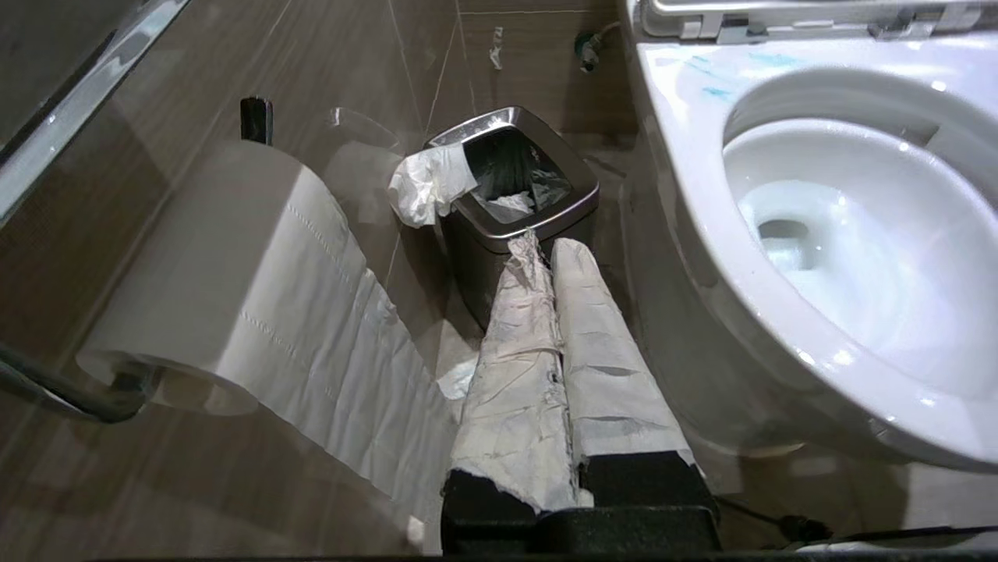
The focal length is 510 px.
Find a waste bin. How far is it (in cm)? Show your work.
Position in the image: (535, 193)
Endpoints: (445, 243), (570, 147)
Apparent size = √((570 - 445)² + (243 - 147)²) = 158 px
Physical size ≈ 21.3 cm
Depth = focal length × physical size / apparent size = 510 × 21.3 / 158 = 68.8 cm
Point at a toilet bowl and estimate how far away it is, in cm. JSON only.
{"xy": [812, 186], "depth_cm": 63.0}
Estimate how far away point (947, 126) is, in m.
0.53
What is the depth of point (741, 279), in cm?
40.6
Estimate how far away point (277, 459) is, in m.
0.38
